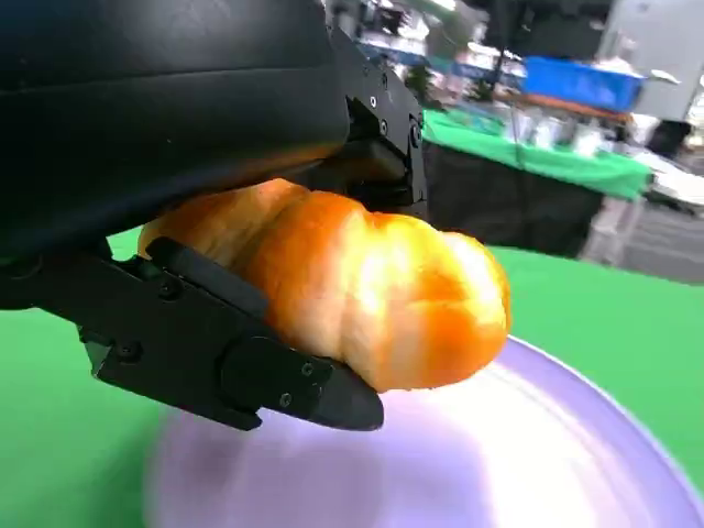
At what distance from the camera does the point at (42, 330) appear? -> It's 212 mm away.
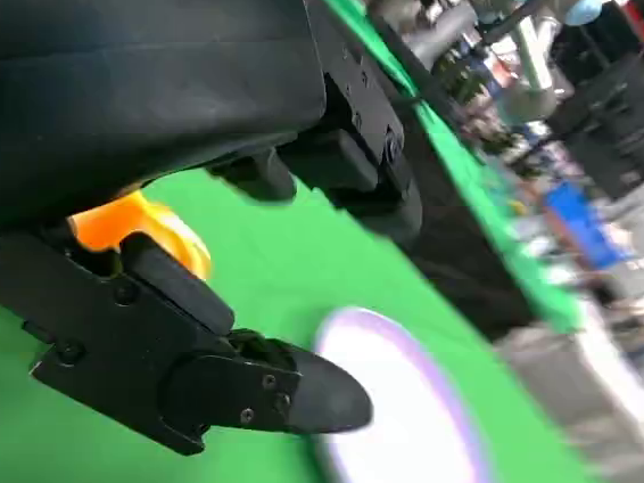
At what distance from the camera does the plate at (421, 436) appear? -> It's 341 mm away.
